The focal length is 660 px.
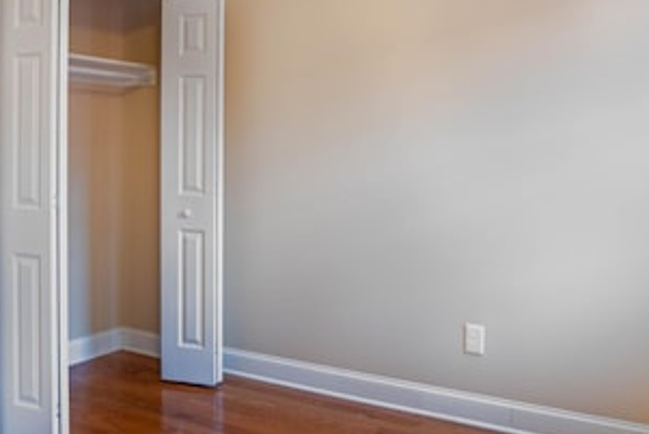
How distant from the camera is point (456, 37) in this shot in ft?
9.84

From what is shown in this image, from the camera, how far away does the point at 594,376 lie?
2877 millimetres

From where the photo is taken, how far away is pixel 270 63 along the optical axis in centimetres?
348

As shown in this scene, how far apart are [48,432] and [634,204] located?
249 centimetres

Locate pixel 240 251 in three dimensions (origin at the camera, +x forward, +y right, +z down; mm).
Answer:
(3675, -476, 181)

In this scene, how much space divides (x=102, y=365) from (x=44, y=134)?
172cm

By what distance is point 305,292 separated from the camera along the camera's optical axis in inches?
138

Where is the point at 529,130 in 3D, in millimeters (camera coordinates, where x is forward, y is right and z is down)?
(2886, 870, -379)

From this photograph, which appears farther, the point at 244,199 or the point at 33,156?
the point at 244,199

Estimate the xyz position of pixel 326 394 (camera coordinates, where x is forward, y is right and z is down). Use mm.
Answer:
(3457, -2, 882)

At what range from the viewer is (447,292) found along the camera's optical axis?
3.14 meters

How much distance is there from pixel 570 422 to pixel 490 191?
101cm

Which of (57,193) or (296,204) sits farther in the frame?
(296,204)

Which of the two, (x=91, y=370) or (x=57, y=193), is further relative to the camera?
(x=91, y=370)

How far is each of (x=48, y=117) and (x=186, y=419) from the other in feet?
4.91

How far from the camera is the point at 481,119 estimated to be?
2975 millimetres

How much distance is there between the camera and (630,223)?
275 cm

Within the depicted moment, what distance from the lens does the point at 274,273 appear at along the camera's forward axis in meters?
3.58

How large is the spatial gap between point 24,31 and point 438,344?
226 cm

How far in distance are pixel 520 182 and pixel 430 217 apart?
1.44 ft

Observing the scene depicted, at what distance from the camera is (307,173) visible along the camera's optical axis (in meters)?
3.44
